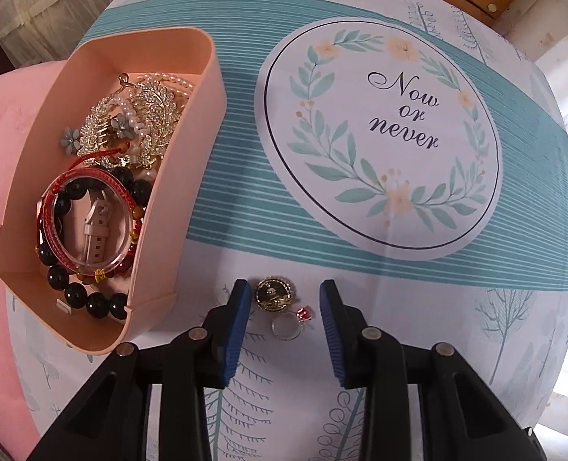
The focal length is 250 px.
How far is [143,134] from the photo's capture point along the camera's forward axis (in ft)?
0.39

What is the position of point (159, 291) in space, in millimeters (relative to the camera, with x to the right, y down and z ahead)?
(-60, 30, 108)

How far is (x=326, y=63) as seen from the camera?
143 mm

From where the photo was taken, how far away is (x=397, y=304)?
0.427 ft

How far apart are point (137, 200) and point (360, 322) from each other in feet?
0.39

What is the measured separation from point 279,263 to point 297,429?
0.359 ft

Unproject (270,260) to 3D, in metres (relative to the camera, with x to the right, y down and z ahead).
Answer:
(-0.007, 0.016, 0.130)

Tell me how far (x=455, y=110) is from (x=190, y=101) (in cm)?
18.7

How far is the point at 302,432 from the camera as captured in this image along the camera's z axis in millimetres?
120

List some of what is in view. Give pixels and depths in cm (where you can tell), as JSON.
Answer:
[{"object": "little red-stone ring", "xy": [290, 324]}, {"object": "pink tray", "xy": [162, 246], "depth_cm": 10.5}, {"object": "gold brooch", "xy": [272, 295], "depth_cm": 12.7}, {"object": "bench", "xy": [434, 327], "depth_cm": 12.9}]

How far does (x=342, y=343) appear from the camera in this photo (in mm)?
77

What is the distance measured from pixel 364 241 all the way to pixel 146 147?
0.14 meters

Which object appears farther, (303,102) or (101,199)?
(303,102)

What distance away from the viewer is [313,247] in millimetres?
132

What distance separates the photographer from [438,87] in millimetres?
147

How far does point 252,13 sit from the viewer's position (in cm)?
14.7
